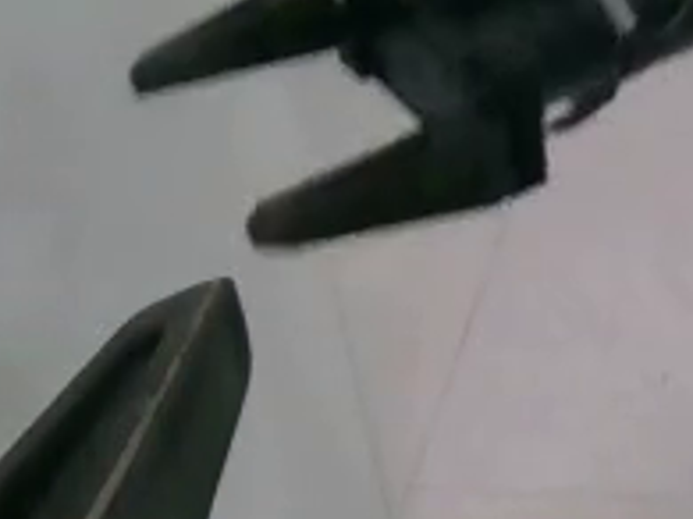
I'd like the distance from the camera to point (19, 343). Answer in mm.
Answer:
554 mm
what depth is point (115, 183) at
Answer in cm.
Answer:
63.0 cm
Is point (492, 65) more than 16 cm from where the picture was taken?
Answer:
yes
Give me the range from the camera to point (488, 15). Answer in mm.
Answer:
371 mm
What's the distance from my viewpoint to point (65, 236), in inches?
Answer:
23.2 in
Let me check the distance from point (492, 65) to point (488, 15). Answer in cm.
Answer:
1.9 cm
